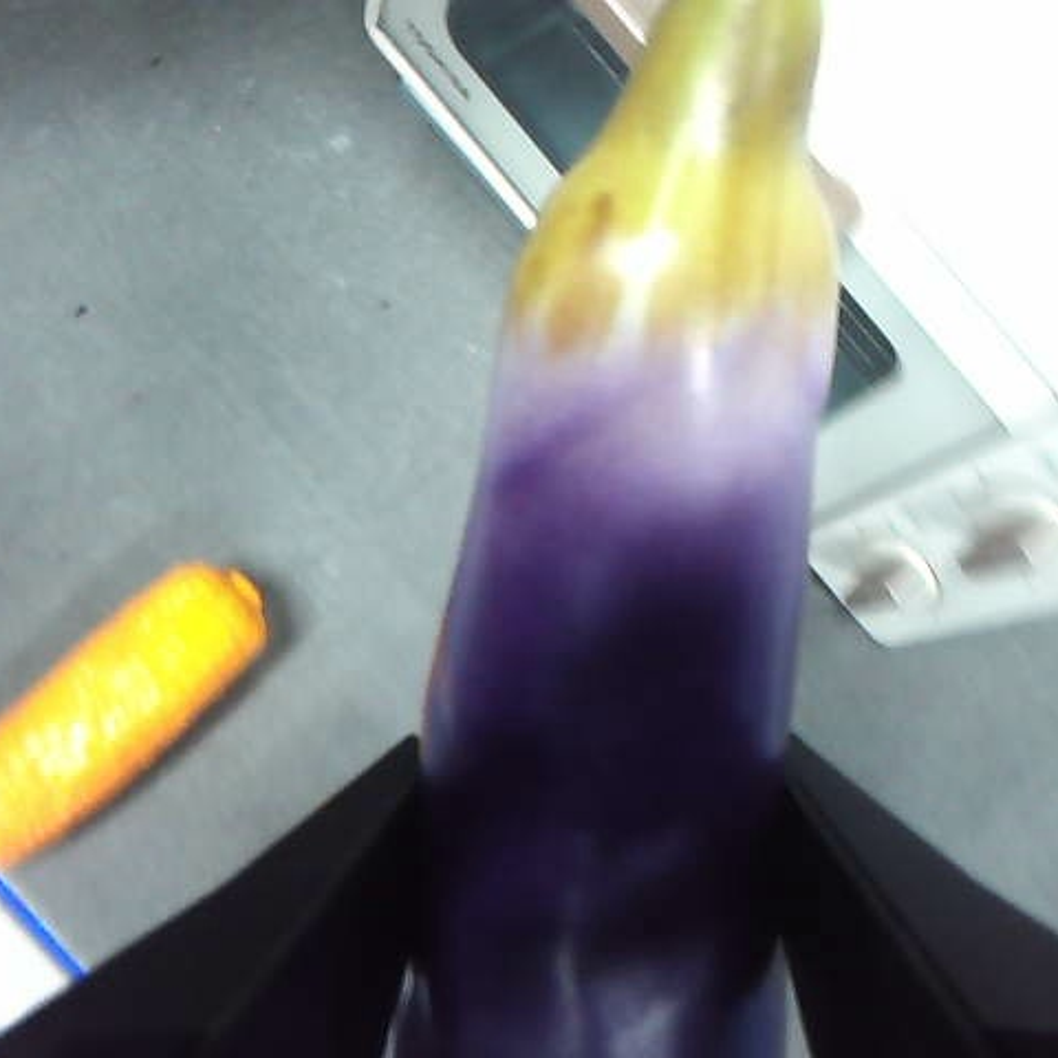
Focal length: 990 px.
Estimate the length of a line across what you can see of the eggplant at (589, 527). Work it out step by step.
Physical size ≈ 3.3 cm
Opposite edges: (469, 519), (805, 543)
Size in the image = √((805 - 469)² + (543 - 519)²) = 337 px
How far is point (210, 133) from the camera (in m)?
0.440
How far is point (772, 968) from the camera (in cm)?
9.6
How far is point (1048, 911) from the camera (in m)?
0.469
